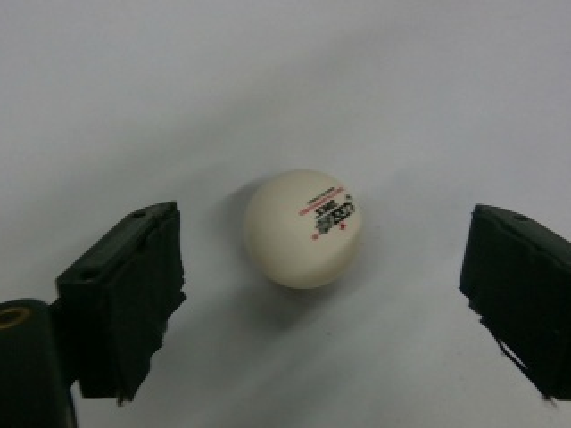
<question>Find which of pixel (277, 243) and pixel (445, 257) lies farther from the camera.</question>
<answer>pixel (445, 257)</answer>
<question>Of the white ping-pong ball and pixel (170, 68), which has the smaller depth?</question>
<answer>white ping-pong ball</answer>
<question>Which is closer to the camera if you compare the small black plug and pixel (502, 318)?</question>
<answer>Not visible</answer>
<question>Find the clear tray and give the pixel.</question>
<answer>No clear tray visible</answer>
